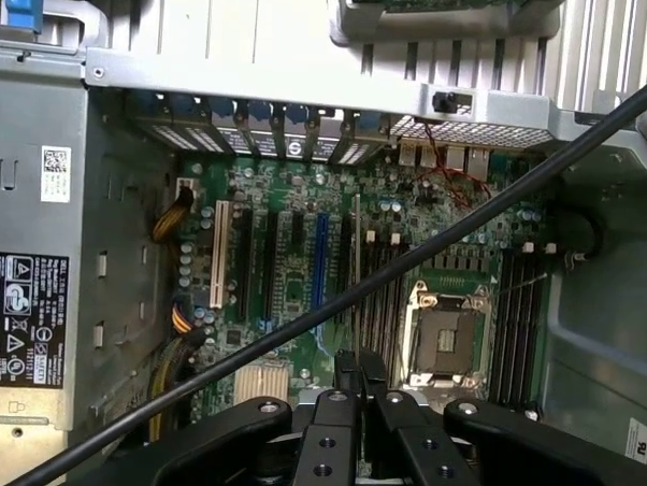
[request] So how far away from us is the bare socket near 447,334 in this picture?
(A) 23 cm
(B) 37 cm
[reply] (B)
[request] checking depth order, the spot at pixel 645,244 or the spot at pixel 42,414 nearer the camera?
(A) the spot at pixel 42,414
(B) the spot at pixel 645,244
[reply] (A)
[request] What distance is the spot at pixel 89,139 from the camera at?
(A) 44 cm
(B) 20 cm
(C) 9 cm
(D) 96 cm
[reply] (B)
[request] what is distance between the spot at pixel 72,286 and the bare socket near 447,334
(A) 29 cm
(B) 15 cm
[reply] (A)
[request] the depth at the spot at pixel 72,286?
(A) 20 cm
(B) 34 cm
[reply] (A)
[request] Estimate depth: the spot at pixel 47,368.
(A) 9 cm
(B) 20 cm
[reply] (B)
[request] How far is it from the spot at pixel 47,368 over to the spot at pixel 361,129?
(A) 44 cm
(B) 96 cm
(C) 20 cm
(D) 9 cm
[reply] (C)
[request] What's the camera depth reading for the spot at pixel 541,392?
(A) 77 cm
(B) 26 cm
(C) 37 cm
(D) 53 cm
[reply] (C)
